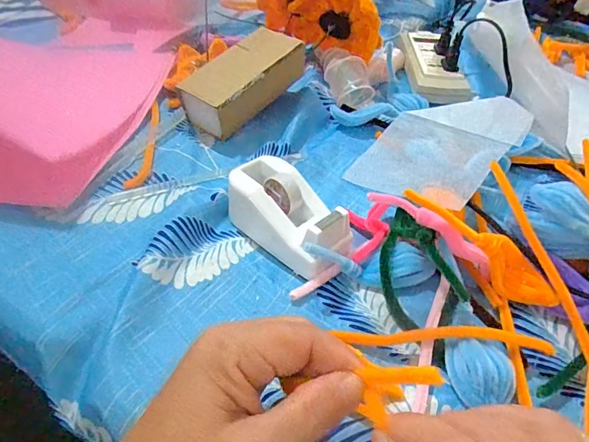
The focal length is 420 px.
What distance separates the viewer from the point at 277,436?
0.495ft

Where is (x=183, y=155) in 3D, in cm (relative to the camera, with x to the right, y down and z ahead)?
(-10.6, -6.3, 40.0)

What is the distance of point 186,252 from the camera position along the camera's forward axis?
312mm

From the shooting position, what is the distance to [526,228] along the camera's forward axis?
0.318 metres

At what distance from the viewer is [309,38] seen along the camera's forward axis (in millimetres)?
556

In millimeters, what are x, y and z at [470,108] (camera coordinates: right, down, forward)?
(193, -123, 456)

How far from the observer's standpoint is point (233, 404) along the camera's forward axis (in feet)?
0.511

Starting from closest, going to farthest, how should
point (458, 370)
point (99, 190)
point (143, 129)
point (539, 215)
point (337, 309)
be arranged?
point (458, 370) < point (337, 309) < point (539, 215) < point (99, 190) < point (143, 129)

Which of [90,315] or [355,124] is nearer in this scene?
[90,315]

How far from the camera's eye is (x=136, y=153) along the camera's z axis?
39.7 cm

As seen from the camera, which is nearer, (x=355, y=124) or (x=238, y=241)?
(x=238, y=241)

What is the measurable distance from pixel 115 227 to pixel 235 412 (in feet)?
0.738

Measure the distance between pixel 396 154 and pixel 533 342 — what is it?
0.209 meters

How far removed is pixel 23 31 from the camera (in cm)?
60.2

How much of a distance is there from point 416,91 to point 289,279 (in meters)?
0.321

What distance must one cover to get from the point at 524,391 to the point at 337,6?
17.24 inches

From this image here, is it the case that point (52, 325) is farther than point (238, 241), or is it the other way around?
point (238, 241)

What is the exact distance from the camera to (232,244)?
1.066 feet

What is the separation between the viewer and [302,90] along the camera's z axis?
0.482 m

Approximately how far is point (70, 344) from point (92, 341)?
15 mm

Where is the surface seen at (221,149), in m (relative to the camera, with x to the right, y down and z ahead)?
(-0.073, -0.071, 0.415)

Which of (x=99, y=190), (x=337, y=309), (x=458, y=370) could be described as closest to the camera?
(x=458, y=370)

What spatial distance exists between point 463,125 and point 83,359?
39.9 centimetres
